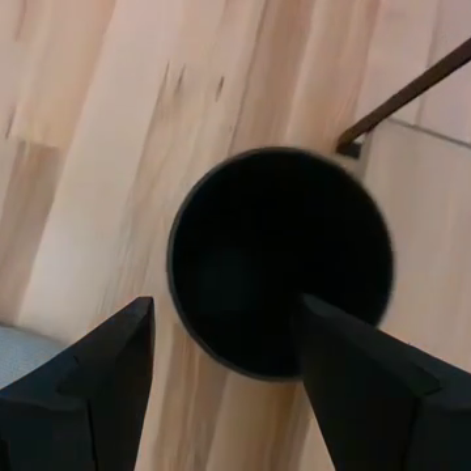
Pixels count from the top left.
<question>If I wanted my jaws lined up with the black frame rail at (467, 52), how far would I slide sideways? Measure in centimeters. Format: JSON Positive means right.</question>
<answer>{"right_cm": 10.3}</answer>
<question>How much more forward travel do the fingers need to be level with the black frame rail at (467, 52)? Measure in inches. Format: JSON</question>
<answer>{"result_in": 3.4}</answer>
